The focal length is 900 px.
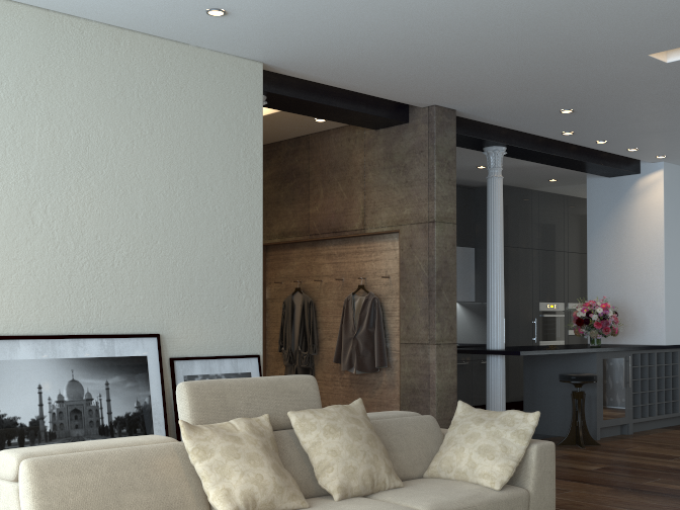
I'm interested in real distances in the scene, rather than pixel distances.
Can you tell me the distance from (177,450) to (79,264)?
183 cm

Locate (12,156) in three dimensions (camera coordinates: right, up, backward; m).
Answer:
(-1.81, 0.54, -5.03)

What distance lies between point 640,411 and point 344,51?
5.70 metres

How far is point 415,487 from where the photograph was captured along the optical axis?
14.4 ft

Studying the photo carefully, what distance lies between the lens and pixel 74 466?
3.49 metres

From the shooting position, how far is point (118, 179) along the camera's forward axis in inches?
215

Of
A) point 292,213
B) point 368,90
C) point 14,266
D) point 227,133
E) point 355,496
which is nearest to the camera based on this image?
point 355,496

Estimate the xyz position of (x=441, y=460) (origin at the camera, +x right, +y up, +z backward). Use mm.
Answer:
(530, -1073, -4625)

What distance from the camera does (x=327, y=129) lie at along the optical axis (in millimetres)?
8403

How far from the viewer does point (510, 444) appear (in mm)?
4508

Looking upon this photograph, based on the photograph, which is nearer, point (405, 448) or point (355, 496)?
point (355, 496)

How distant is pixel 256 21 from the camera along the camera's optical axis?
5.42m

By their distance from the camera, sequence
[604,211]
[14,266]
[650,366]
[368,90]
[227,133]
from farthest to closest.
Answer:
1. [604,211]
2. [650,366]
3. [368,90]
4. [227,133]
5. [14,266]

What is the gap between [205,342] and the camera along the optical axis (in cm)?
581

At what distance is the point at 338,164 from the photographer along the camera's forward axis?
830cm

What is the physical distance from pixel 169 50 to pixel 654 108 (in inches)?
163

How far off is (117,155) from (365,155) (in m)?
3.03

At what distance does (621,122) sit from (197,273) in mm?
4371

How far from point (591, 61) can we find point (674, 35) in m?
0.66

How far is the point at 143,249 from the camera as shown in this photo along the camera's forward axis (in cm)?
555

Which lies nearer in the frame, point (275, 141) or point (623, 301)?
point (275, 141)

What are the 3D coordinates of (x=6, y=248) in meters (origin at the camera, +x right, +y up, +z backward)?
(-1.83, 0.03, -4.97)
